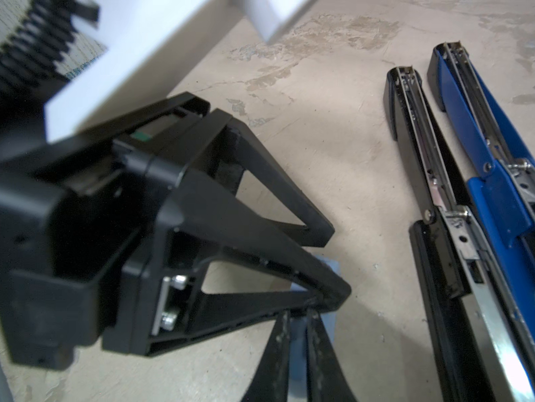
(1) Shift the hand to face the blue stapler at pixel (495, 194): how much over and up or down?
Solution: right 12.0 cm, up 2.8 cm
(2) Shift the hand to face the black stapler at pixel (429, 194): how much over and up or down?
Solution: right 8.0 cm, up 2.8 cm
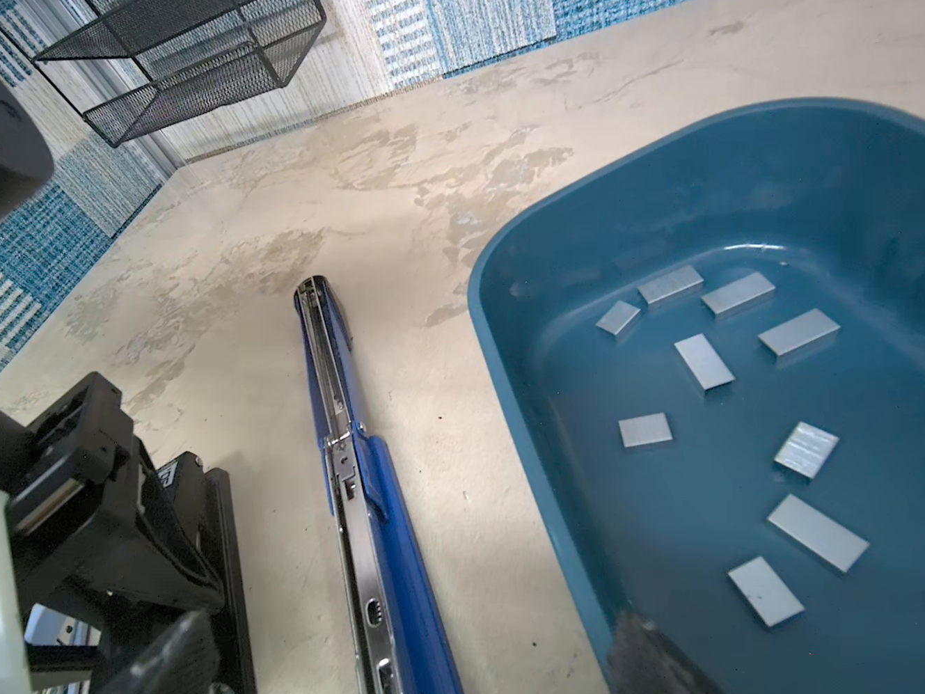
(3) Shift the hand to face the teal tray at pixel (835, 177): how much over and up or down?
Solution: right 17.3 cm, up 7.0 cm
